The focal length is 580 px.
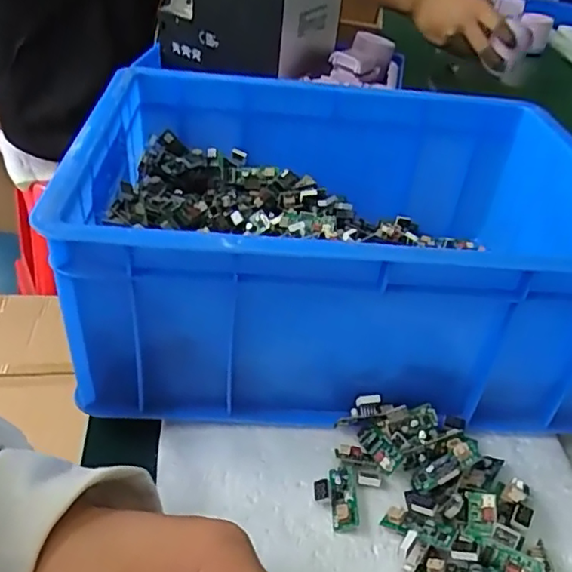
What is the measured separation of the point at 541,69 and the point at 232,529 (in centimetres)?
112.1

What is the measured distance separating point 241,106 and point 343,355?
24.3 cm

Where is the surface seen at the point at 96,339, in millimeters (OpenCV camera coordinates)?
(-102, 30, 314)

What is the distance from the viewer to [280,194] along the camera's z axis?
0.46 meters

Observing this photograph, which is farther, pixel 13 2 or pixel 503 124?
pixel 13 2

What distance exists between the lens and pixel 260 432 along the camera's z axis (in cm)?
34.0

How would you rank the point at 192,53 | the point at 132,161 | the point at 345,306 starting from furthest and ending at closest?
the point at 192,53 → the point at 132,161 → the point at 345,306

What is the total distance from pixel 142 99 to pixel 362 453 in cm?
31.8

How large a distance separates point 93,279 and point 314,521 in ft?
0.55

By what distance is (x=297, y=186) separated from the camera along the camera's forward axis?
0.46 metres

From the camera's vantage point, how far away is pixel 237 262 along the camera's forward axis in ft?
0.91

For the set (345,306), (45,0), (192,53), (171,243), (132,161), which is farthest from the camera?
(45,0)

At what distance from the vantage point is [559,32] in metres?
1.21

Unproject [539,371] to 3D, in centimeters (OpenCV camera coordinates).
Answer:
(14.8, 5.1, 33.6)

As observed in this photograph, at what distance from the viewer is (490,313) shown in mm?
305

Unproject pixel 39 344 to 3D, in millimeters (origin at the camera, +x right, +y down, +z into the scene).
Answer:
(-406, 99, 955)

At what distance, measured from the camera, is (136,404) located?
0.33 meters

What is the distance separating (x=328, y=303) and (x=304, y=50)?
48.8 cm

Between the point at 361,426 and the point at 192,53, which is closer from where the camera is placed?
the point at 361,426

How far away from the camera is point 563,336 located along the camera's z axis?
31.9 centimetres

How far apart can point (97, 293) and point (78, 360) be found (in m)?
0.05

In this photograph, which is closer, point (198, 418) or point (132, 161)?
point (198, 418)

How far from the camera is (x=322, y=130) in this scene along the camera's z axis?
494 millimetres
